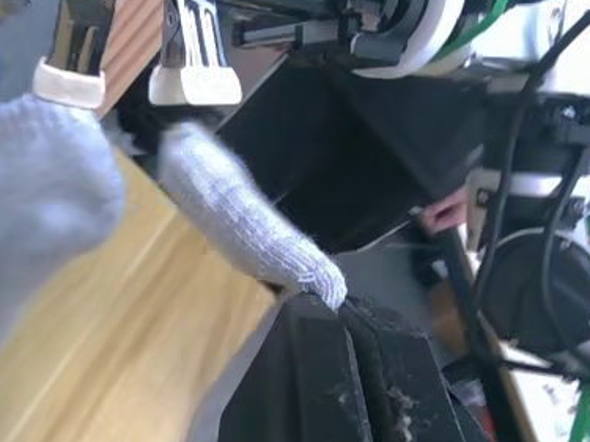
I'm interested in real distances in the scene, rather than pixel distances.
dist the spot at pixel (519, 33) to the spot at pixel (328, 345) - 24.0 cm
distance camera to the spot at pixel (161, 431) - 42.6 cm
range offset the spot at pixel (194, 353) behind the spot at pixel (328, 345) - 43.9 cm
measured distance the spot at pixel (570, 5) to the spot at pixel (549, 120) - 5.0 cm
